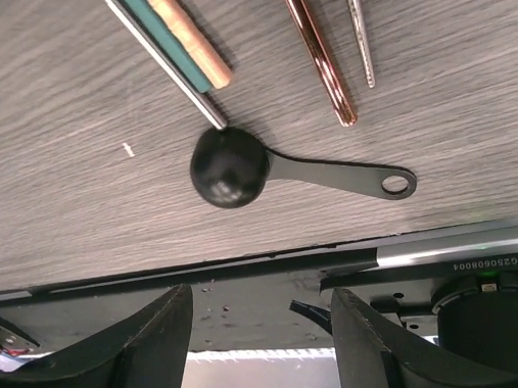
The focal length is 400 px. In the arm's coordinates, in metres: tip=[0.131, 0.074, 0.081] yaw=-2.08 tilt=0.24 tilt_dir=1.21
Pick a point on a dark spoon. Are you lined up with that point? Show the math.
Dark spoon: pixel (232, 165)
Where the gripper would land: (296, 169)
Error right in the image ~ -0.026 m
Error up in the image ~ 0.012 m
Image right, in the arm's axes = (cos(yaw), sin(yaw)) = (cos(-2.08), sin(-2.08)) = (-0.487, -0.873)
Image up, in the arm's axes = (-sin(yaw), cos(yaw)) = (0.873, -0.487)
Move = error right * image right + error up * image up = -0.026 * (-0.487, -0.873) + 0.012 * (0.873, -0.487) = (0.023, 0.017) m
Target = tip + move = (0.131, 0.074) + (0.023, 0.017) = (0.154, 0.091) m
Distance to move = sqrt(0.023**2 + 0.017**2) = 0.029 m
Lined up (within 0.02 m)? 0.029 >= 0.02, so no
